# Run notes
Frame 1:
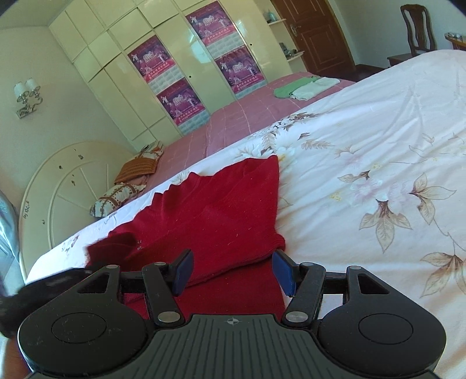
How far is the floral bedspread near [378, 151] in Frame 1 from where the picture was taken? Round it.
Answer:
22 cm.
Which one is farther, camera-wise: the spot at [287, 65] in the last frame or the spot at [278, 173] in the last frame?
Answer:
I think the spot at [287, 65] in the last frame.
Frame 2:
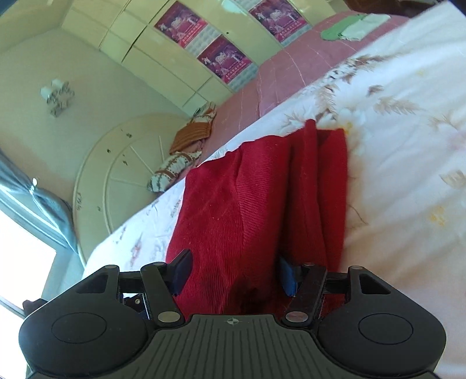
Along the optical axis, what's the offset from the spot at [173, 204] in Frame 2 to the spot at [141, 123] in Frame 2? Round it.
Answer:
That's about 127 cm.
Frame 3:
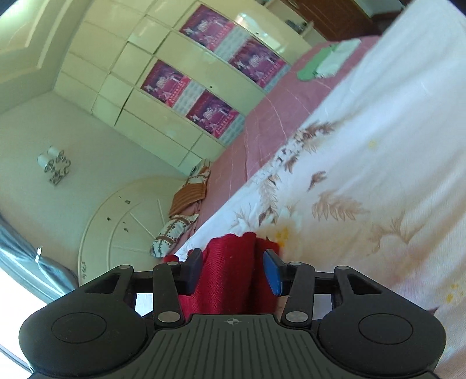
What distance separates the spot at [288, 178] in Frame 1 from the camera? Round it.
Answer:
About 28 cm.
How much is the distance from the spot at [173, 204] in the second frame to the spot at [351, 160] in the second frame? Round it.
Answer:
The distance is about 34 cm.
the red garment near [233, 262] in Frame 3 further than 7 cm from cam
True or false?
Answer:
True
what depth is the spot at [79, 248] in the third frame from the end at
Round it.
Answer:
Estimated at 48 cm.
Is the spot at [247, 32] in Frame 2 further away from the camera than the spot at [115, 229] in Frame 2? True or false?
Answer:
True
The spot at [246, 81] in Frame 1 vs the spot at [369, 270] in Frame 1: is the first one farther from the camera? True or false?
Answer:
True
